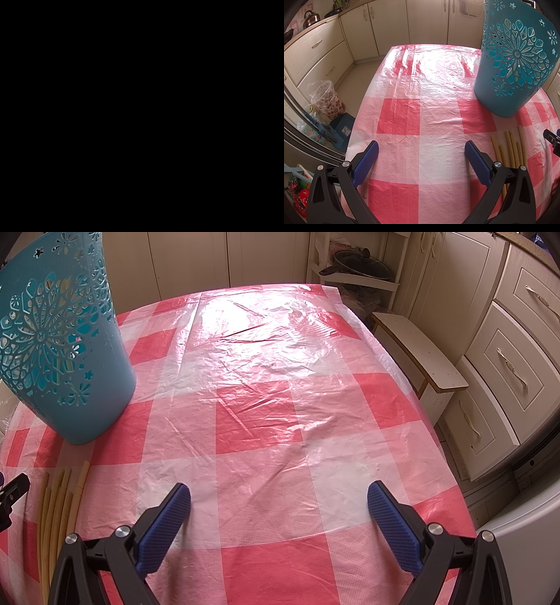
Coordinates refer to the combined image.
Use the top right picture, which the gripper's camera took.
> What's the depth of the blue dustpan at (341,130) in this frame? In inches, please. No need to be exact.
Approx. 23 inches.
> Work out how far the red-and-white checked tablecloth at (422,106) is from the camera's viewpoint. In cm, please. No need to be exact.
Approx. 15 centimeters.
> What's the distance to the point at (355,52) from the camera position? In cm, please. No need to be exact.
Approx. 95 centimeters.
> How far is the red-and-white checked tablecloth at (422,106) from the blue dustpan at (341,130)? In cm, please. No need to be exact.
Approx. 72 centimeters.
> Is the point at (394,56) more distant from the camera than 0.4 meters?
No.
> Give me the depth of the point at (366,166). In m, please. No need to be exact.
Approx. 0.08 meters.
